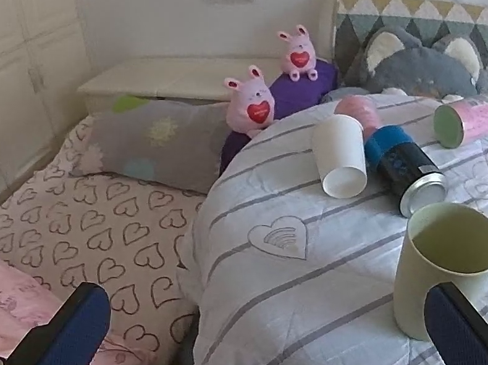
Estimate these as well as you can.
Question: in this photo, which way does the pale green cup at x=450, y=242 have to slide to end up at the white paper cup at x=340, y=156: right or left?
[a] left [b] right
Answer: [a]

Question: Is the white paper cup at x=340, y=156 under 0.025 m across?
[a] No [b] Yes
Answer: [a]

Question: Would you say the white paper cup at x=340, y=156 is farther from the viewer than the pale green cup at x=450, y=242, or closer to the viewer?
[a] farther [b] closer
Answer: [a]

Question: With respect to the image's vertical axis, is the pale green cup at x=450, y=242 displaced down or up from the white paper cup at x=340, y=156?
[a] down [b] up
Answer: [a]

